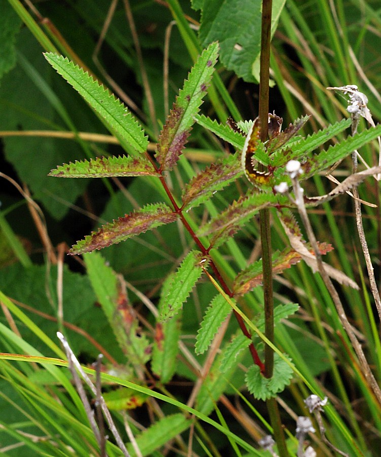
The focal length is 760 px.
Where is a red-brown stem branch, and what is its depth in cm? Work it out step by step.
Location: (211, 264)
Edges: (146, 153), (263, 372)
Size in pixels = √((263 - 146)² + (372 - 153)²) = 248 px
True size ≈ 8.0 cm
Distance = focal length × true size / size in pixels = 760 × 8.0 / 248 = 24.5 cm
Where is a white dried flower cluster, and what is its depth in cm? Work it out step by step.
Location: (355, 101)
Edges: (344, 86), (372, 123)
Size in pixels = √((372 - 344)² + (123 - 86)²) = 46 px
True size ≈ 1.5 cm
Distance = focal length × true size / size in pixels = 760 × 1.5 / 46 = 24.8 cm
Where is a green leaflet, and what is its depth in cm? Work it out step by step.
Location: (185, 109)
Edges: (160, 168), (214, 42)
Size in pixels = √((214 - 160)² + (168 - 42)²) = 137 px
True size ≈ 4.2 cm
Distance = focal length × true size / size in pixels = 760 × 4.2 / 137 = 23.3 cm
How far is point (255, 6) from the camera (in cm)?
30.0
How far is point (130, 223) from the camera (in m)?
0.23
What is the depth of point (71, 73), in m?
0.23
